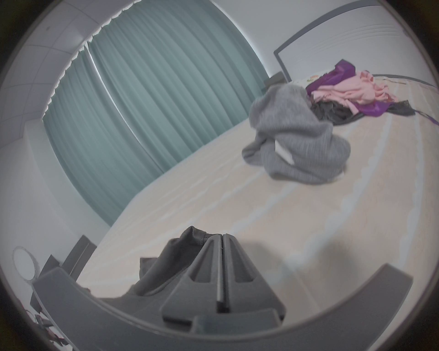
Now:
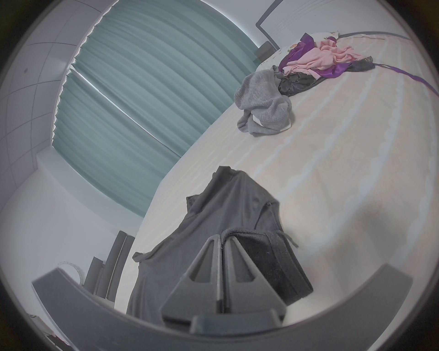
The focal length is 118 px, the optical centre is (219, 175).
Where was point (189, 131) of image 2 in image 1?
[179, 146]
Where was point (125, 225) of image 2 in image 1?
[90, 231]
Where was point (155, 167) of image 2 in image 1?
[134, 176]
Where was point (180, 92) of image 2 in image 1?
[181, 103]
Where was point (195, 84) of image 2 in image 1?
[197, 99]
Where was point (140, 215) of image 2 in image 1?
[108, 223]
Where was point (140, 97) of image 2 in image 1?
[138, 97]
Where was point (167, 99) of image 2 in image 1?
[165, 106]
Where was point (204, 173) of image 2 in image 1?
[179, 214]
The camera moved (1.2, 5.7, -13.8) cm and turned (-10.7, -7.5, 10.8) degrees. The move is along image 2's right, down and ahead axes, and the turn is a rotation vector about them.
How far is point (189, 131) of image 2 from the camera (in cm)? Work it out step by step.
In image 1: (179, 146)
Lens distortion: small
Corrected for the turn = (179, 146) rotated by (10.7, 7.5, -10.8) degrees = (187, 130)
Parallax in x = 187 - 189 = -2 px, too small to triangulate
Depth by eye ≈ 141.5 cm
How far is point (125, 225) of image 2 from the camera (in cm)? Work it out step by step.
In image 1: (90, 231)
Lens distortion: too large to triangulate
Depth by eye ≈ 179.0 cm
